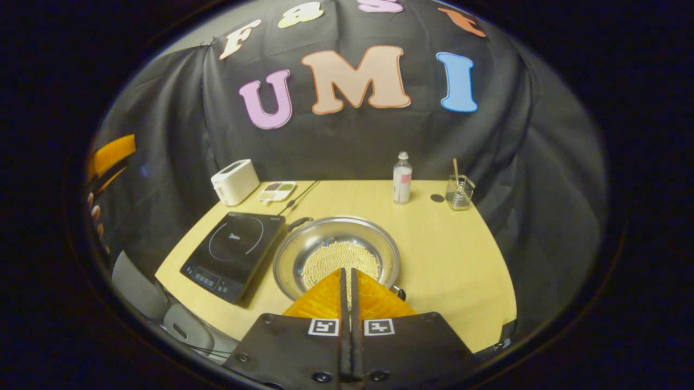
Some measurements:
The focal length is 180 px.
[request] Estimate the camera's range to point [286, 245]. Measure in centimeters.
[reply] 37.2 centimeters from the camera.
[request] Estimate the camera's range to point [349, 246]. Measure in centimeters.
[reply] 44.2 centimeters from the camera.
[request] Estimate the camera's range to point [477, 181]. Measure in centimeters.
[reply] 66.9 centimeters from the camera.
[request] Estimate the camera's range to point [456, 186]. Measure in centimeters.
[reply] 51.3 centimeters from the camera.
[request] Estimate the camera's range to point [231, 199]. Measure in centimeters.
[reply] 62.6 centimeters from the camera.
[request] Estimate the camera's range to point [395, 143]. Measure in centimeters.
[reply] 63.5 centimeters from the camera.
